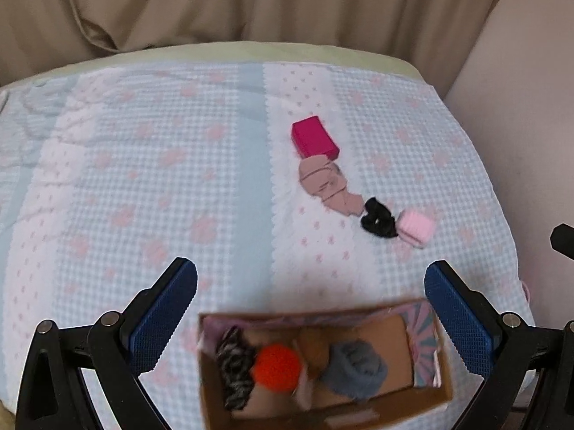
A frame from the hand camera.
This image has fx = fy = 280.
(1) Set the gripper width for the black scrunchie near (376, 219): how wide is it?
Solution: Best guess: 5.4 cm.
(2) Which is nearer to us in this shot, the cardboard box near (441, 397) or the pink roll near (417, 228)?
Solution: Pretty sure it's the cardboard box.
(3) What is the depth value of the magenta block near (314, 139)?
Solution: It's 53.1 cm away.
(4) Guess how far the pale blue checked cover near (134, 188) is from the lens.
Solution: Its depth is about 44.4 cm.
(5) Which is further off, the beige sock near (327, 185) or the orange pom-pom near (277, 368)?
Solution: The beige sock is further away.
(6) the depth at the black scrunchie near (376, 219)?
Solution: Maybe 48.1 cm.
